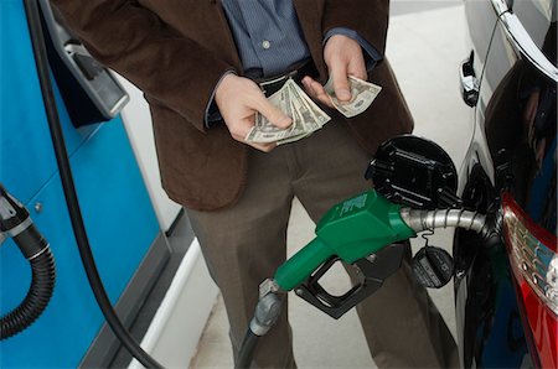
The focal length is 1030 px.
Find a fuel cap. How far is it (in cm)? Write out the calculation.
Position in the image: (433, 266)
Opposite edges: (420, 249), (445, 284)
Apparent span = sqrt((445 - 420)^2 + (284 - 249)^2) = 43 px
Real span ≈ 6.7 cm
Depth = focal length * real span / apparent span = 1030 * 6.7 / 43 = 160.5 cm
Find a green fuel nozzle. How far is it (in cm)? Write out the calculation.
Position in the image: (362, 247)
Opposite edges: (278, 286), (474, 212)
Apparent span = sqrt((474 - 278)^2 + (286 - 212)^2) = 210 px
Real span ≈ 33.4 cm
Depth = focal length * real span / apparent span = 1030 * 33.4 / 210 = 163.8 cm
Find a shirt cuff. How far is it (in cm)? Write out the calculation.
Position in the image: (363, 43)
Opposite edges: (331, 29), (380, 60)
Apparent span = sqrt((380 - 331)^2 + (60 - 29)^2) = 58 px
Real span ≈ 10.2 cm
Depth = focal length * real span / apparent span = 1030 * 10.2 / 58 = 181.1 cm
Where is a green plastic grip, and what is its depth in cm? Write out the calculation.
Position in the image: (346, 237)
Opposite edges: (274, 277), (399, 206)
Apparent span = sqrt((399 - 274)^2 + (277 - 206)^2) = 144 px
Real span ≈ 22.7 cm
Depth = focal length * real span / apparent span = 1030 * 22.7 / 144 = 162.4 cm
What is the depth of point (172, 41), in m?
1.79
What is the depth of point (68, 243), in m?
2.40
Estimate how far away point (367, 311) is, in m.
2.15
